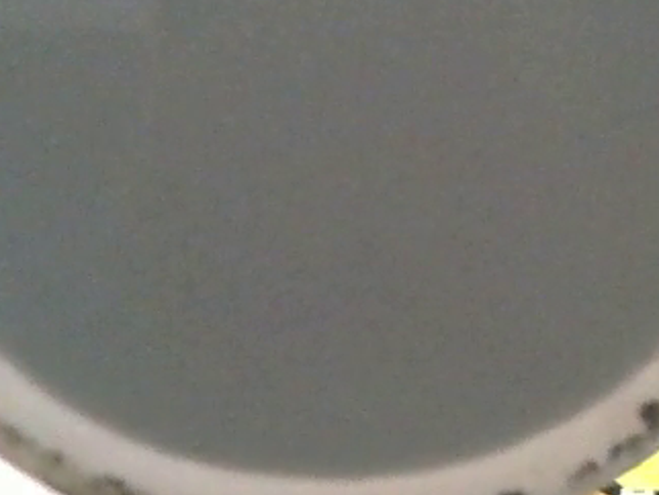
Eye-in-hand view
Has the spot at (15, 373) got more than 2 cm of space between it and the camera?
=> Yep
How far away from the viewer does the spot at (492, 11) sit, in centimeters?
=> About 5.4 cm
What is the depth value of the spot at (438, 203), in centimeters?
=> About 5.3 cm
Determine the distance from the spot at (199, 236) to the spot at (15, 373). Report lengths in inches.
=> About 0.6 in
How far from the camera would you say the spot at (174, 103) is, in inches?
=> About 2.2 in
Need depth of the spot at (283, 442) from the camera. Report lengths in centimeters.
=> About 5.2 cm
